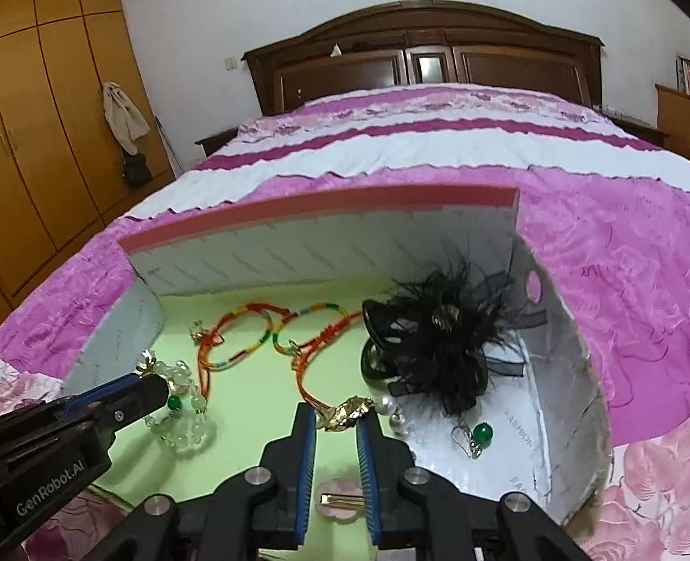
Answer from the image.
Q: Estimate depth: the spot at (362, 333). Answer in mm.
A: 200 millimetres.
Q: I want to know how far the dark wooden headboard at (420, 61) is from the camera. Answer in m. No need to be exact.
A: 1.44 metres.
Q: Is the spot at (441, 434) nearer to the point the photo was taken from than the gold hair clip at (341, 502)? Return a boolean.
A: False
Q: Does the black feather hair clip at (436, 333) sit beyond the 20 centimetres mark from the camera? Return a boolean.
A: False
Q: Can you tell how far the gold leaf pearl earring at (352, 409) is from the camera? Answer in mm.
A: 110 millimetres.
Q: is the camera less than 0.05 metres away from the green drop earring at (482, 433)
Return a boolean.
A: False
